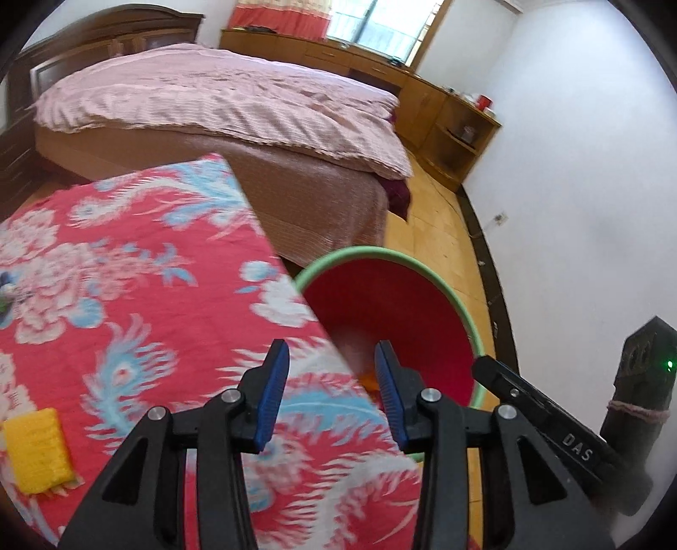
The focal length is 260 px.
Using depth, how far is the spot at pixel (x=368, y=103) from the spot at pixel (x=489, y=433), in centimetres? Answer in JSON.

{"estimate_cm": 125.8}

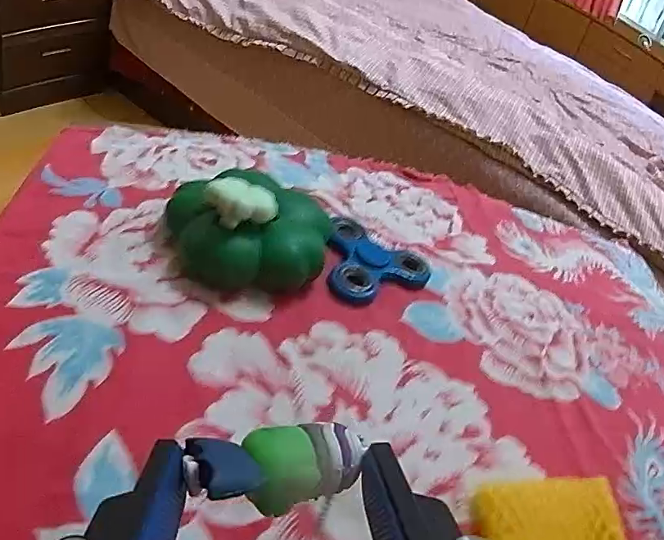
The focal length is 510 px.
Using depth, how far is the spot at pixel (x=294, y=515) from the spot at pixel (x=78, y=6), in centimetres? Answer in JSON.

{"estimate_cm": 164.7}

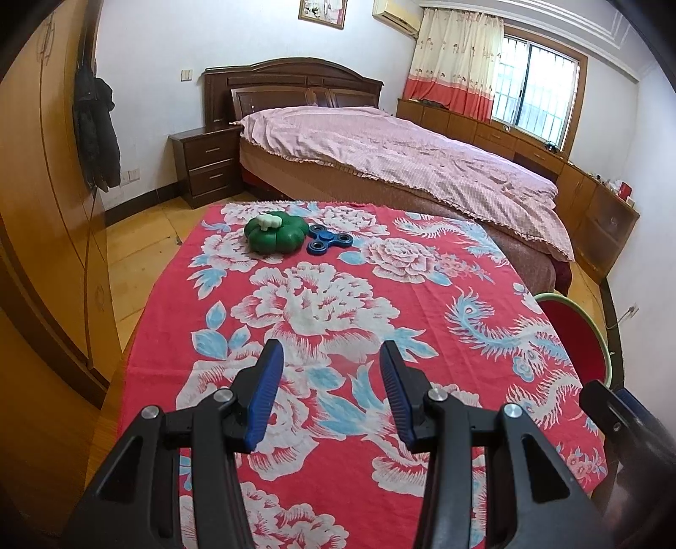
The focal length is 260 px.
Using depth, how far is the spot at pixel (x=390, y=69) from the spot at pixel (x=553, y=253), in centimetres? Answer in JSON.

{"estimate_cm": 313.3}

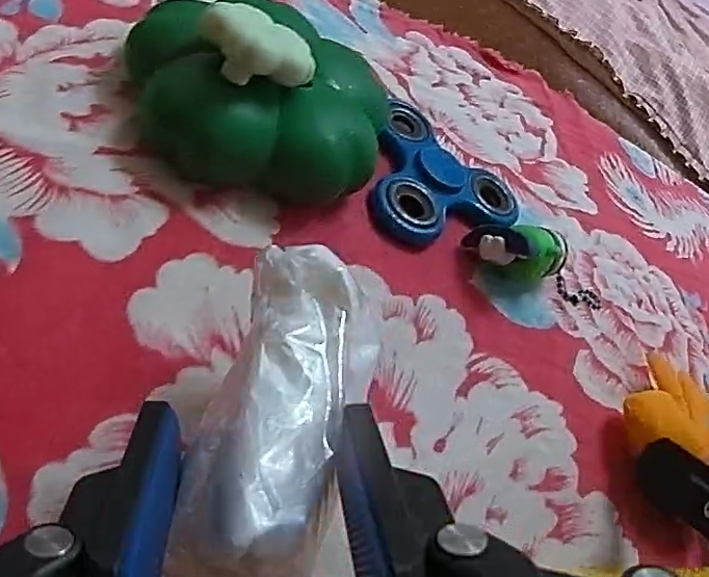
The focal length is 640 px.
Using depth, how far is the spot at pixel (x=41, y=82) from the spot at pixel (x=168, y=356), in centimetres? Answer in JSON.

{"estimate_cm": 10.6}

